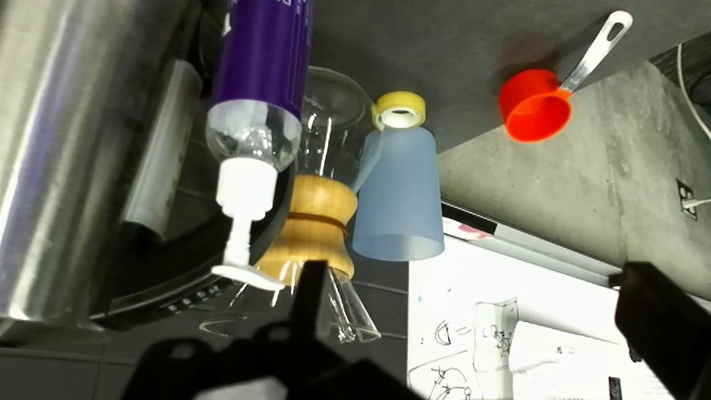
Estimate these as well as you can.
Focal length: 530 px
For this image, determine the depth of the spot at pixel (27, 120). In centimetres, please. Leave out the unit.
26.8

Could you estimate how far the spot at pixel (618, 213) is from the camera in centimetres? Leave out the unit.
125.1

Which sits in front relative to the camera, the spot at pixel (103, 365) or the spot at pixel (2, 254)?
spot at pixel (2, 254)

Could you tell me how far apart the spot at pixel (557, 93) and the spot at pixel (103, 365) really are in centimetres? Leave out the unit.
40.3

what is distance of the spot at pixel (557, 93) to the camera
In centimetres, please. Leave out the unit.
40.1

